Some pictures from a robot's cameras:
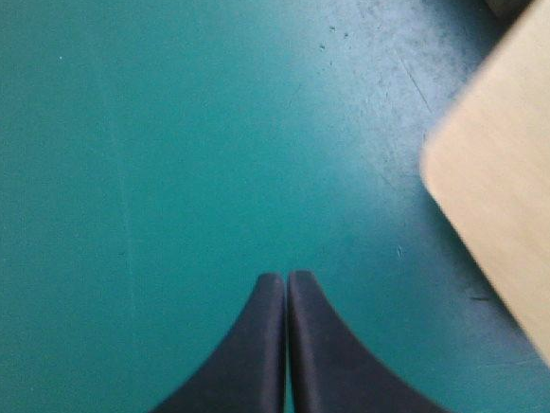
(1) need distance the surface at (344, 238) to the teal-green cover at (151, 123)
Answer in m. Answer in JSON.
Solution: {"value_m": 0.161}
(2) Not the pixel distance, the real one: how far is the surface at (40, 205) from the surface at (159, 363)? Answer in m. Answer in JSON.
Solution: {"value_m": 0.152}
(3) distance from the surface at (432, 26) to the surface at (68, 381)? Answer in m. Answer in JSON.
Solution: {"value_m": 0.351}
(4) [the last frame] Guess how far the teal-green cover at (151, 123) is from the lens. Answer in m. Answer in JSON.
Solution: {"value_m": 0.339}
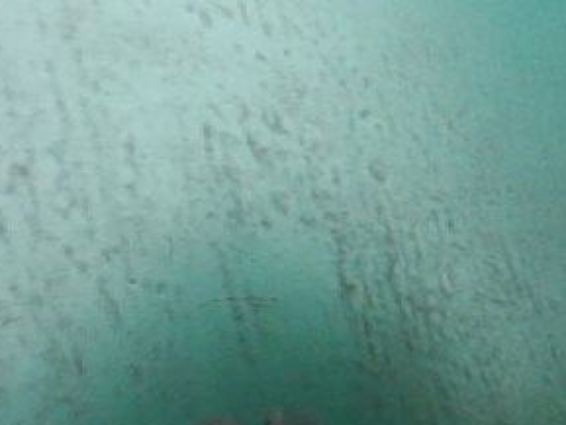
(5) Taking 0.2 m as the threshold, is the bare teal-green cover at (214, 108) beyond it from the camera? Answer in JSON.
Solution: {"value": true}
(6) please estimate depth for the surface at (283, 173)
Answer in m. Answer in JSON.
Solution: {"value_m": 0.346}
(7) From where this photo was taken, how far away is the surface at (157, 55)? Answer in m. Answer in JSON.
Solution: {"value_m": 0.329}
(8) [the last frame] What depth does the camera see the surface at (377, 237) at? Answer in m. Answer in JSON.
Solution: {"value_m": 0.366}
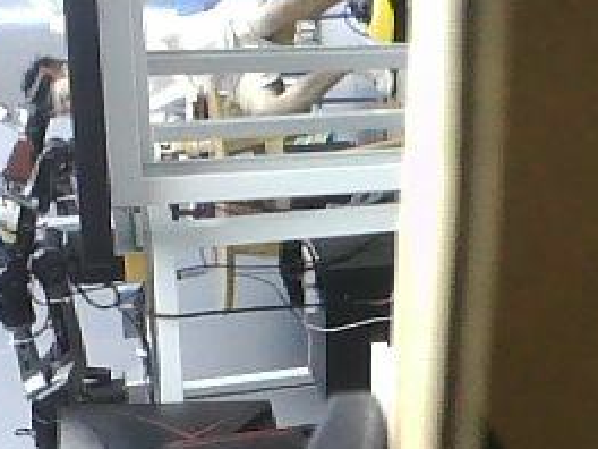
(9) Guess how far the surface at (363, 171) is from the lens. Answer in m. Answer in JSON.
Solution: {"value_m": 1.830}
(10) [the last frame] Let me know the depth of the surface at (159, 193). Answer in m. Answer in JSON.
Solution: {"value_m": 1.786}
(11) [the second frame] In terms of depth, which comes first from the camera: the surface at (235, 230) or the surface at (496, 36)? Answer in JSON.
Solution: {"value": "surface at (235, 230)"}
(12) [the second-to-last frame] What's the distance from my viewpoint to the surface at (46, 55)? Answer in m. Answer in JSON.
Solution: {"value_m": 0.300}
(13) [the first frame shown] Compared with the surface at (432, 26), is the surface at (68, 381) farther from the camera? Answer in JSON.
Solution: {"value": true}
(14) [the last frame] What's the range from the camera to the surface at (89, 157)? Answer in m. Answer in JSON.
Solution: {"value_m": 1.732}
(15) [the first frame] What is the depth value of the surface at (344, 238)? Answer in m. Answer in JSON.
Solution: {"value_m": 0.298}
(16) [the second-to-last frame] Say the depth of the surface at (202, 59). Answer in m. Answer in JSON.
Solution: {"value_m": 0.342}
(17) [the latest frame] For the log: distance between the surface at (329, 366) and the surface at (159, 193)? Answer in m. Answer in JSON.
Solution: {"value_m": 0.641}
